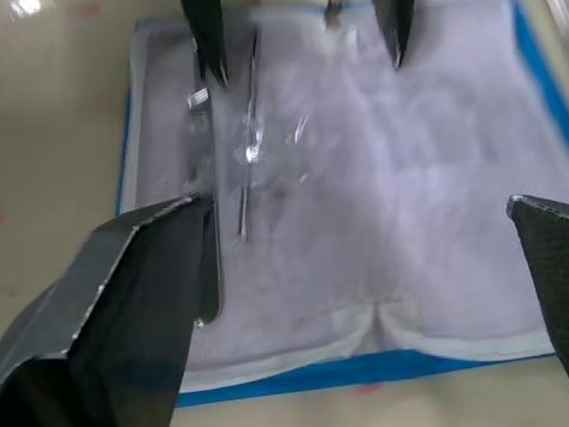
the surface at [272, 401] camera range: 14.1 centimetres.
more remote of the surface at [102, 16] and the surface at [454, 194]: The surface at [102, 16].
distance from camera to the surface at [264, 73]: 18.2 centimetres.
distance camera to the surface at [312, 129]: 17.1 centimetres.
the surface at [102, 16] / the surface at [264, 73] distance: 8.2 centimetres.
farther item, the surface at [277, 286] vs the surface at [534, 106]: The surface at [534, 106].
